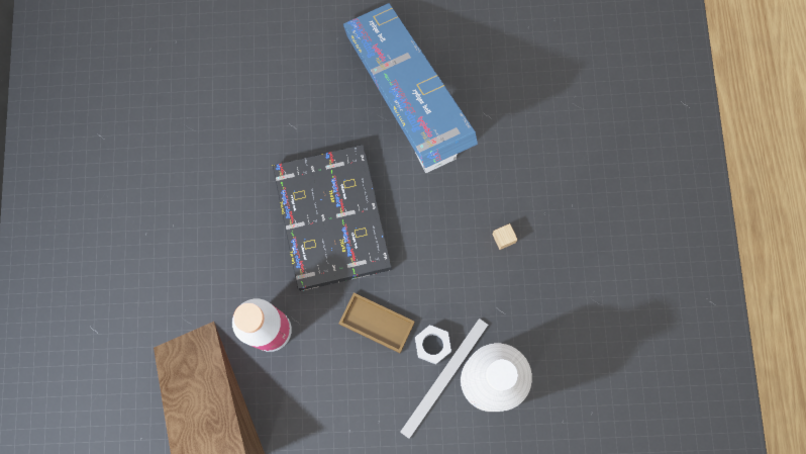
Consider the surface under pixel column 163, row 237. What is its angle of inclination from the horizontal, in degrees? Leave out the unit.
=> 0
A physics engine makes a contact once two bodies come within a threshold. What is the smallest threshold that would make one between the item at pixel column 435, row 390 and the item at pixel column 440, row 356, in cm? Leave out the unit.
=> 0.5
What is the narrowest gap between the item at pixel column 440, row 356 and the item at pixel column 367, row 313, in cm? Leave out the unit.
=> 0.9
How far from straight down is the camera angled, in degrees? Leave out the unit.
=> 12
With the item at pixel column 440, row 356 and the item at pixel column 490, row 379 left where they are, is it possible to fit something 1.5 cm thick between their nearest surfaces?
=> yes
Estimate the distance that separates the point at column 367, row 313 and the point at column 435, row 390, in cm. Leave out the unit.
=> 12.0
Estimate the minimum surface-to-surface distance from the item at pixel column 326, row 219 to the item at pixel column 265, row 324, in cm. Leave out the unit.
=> 3.3
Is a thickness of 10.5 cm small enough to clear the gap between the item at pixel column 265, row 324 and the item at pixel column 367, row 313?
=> no
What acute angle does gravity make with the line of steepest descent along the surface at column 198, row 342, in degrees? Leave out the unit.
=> 57
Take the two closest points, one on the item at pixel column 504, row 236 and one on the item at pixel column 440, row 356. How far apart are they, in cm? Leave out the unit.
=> 11.9
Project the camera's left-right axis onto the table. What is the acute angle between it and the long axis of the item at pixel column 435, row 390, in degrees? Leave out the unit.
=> 54
